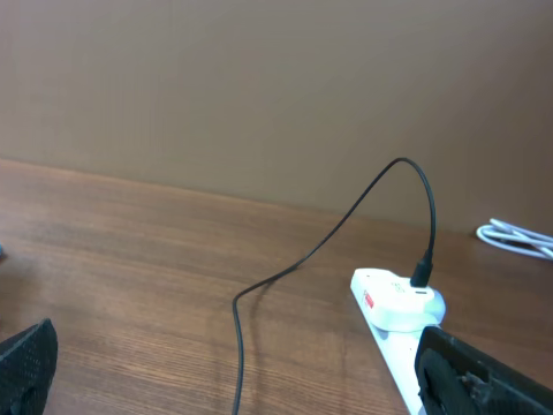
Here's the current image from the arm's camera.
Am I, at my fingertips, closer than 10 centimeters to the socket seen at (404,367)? no
